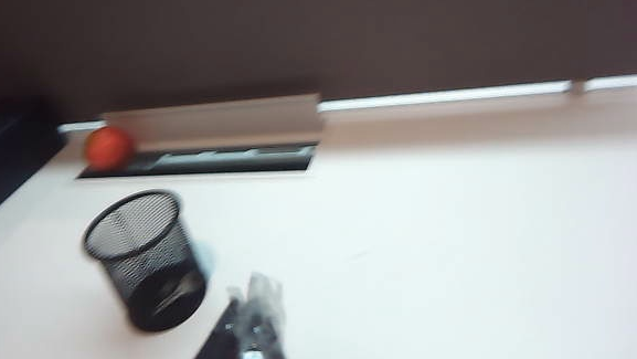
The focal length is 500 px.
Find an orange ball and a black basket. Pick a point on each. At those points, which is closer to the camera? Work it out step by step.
Orange ball: at (108, 150), depth ≈ 74.8 cm
Black basket: at (144, 214), depth ≈ 50.0 cm
Compare the depths: 50.0 < 74.8
Closer: black basket
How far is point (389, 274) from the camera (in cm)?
46.3
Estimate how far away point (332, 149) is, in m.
0.661
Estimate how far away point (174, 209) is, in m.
0.468
